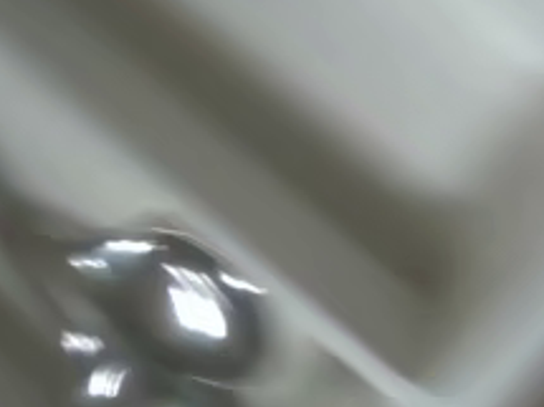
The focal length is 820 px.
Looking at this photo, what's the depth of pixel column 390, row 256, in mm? Somewhere near 247 mm.
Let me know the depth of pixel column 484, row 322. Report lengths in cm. Roughly 20.6 cm.
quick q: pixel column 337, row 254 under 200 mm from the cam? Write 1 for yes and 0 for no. 0
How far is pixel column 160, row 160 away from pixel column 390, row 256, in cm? The distance is about 7.5 cm.
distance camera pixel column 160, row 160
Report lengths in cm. Close to 22.7 cm.
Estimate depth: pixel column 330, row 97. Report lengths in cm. Pixel column 330, row 97 sits about 24.8 cm away.
